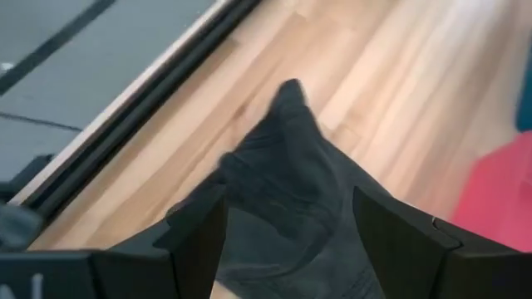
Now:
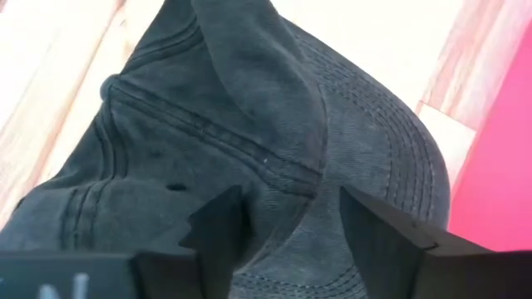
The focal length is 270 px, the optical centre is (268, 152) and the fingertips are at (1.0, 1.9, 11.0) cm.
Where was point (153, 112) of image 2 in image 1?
[245, 176]
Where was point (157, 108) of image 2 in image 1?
[248, 174]
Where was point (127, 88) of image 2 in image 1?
[234, 160]
